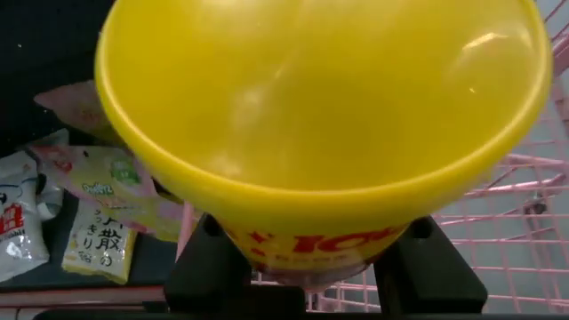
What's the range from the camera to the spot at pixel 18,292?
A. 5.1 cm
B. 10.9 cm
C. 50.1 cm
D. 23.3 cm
C. 50.1 cm
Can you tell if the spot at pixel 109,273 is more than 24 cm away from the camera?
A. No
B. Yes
B. Yes
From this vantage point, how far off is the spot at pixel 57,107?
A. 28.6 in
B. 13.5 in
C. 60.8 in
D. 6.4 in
B. 13.5 in
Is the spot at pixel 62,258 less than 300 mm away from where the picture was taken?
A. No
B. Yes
A. No
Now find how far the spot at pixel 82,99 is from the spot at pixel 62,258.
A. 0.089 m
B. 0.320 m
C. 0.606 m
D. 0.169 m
B. 0.320 m
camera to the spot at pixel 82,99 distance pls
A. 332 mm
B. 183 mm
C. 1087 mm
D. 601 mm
A. 332 mm
